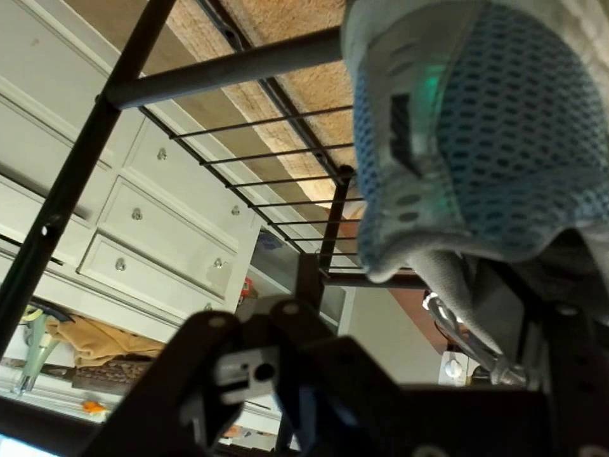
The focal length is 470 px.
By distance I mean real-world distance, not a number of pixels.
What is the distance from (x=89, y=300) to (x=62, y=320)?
0.13m

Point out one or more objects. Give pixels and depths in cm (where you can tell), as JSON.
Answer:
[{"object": "silver-and-blue sneaker", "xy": [512, 140], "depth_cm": 12.1}, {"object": "black wire shelf", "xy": [293, 116]}]

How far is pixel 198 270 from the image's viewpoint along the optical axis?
1878 mm

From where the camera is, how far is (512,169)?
0.393 feet

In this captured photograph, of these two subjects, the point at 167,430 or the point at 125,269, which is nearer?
the point at 167,430

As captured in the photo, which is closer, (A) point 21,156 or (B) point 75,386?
(A) point 21,156

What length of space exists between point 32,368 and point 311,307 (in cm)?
180.6

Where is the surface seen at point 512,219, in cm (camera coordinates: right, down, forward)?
(5.3, -0.2, 11.7)

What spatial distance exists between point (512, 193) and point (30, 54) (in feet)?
5.29

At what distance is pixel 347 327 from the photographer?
2833 mm

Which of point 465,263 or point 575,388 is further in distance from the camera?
point 465,263

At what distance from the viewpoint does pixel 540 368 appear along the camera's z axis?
104 millimetres

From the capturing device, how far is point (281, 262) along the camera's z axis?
245.1 cm

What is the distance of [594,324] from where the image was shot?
12.5cm

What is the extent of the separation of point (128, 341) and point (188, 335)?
5.554 ft

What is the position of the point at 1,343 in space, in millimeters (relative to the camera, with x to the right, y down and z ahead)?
(-192, 73, 299)

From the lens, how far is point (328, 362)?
3.66 inches

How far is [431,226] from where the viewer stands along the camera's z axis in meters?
0.12
